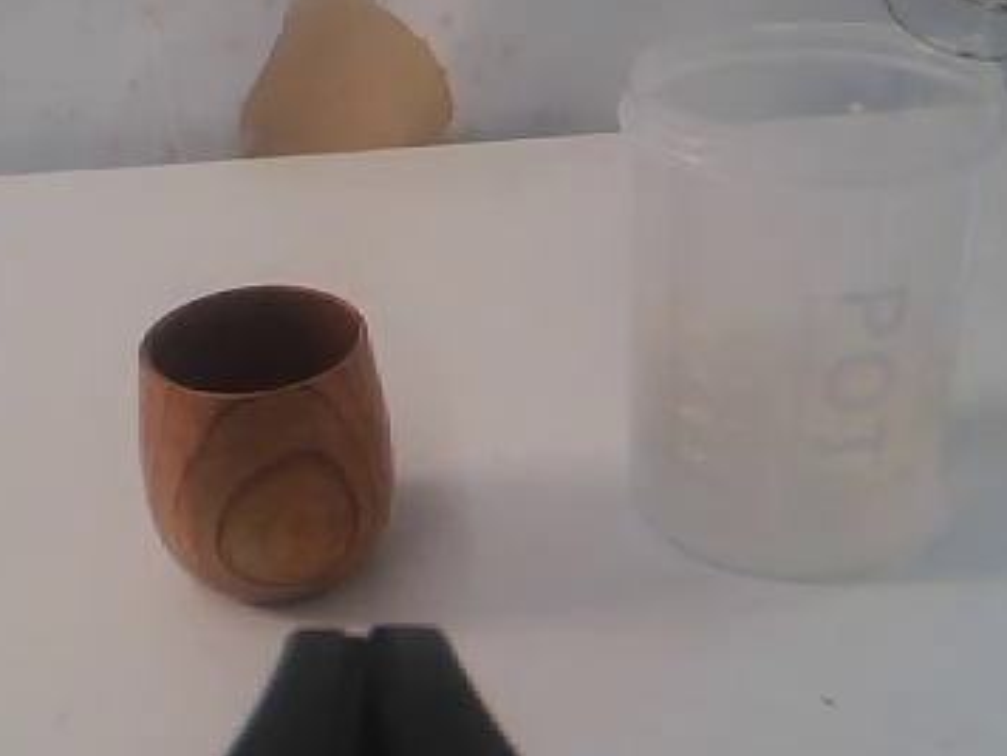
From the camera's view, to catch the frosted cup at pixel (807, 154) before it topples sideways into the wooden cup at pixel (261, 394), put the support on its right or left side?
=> Left.
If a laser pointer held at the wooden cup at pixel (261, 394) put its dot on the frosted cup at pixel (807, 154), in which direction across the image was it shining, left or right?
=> Right.
